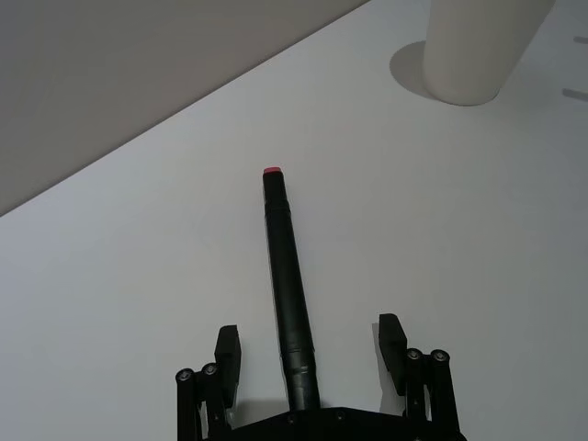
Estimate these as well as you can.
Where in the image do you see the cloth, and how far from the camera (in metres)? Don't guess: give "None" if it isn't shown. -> None
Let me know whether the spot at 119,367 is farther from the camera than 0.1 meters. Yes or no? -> Yes
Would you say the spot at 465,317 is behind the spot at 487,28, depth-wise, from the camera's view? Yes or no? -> No
